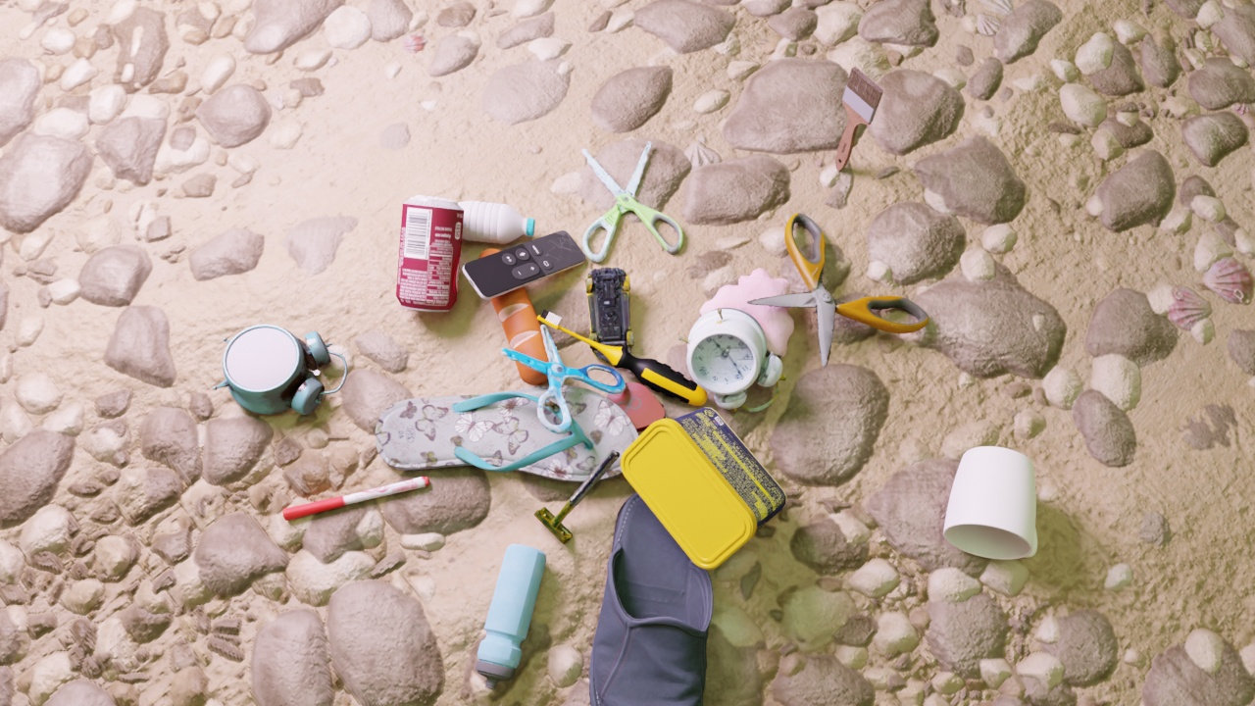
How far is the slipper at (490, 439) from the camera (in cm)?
89.7
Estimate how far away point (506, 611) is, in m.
0.821
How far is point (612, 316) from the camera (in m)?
0.951
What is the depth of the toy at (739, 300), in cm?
96.9
